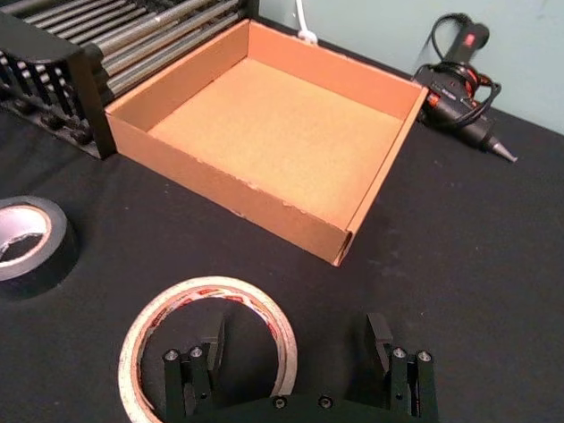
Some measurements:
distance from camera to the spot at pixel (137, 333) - 19.0cm.
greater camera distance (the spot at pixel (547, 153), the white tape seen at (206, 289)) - The spot at pixel (547, 153).
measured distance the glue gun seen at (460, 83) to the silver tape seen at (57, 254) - 35.8cm.
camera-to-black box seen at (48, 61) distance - 20.3cm.
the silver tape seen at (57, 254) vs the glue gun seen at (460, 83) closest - The silver tape.
